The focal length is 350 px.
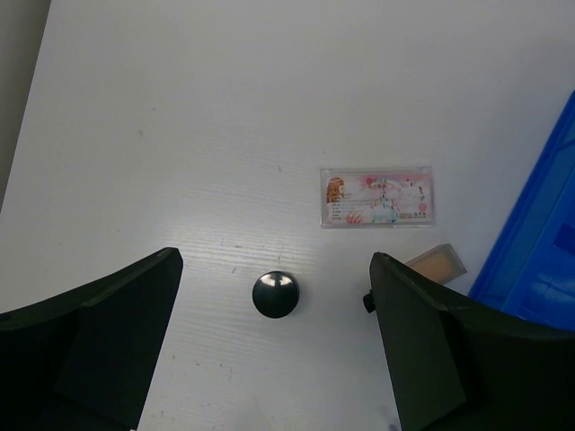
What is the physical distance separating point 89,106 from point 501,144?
0.472 metres

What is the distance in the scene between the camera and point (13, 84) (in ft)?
1.443

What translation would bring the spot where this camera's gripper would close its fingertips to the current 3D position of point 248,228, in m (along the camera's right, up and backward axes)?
(-0.036, 0.006, -0.234)

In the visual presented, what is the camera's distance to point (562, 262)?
0.346 m

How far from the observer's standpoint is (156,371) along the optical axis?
14.63 inches

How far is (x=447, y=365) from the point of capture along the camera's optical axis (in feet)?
0.265

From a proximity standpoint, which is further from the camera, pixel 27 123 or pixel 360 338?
pixel 27 123

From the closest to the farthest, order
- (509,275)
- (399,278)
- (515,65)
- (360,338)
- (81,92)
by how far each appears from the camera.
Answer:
(399,278), (509,275), (360,338), (515,65), (81,92)

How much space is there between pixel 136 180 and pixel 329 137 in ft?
0.737

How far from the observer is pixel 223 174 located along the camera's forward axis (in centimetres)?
39.4

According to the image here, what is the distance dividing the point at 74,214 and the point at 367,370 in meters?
0.367

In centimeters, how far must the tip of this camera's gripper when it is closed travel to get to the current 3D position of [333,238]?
23.2

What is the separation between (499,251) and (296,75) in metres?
0.285

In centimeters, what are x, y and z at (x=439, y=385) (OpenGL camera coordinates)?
(3.7, -4.0, -8.4)

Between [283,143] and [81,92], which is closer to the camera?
[283,143]

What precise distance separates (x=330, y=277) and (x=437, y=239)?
11.9 centimetres

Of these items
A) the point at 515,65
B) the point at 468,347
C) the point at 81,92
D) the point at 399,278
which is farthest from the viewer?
the point at 81,92

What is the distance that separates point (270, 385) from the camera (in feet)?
1.180

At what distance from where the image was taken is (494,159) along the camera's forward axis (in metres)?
0.371

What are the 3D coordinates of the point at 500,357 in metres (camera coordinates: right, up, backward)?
(0.037, -0.024, -0.061)

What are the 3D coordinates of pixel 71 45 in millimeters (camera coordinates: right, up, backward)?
(-270, 216, -435)

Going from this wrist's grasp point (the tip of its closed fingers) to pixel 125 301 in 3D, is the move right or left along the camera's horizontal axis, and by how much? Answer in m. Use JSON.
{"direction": "left", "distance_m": 0.040}

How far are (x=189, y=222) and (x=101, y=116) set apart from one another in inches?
6.74

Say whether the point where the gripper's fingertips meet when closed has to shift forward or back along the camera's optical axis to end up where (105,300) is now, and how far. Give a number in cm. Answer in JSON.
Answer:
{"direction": "back", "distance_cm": 6.0}

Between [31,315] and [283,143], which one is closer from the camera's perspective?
[31,315]

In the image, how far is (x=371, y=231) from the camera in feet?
1.221

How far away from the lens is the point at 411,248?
14.41 inches
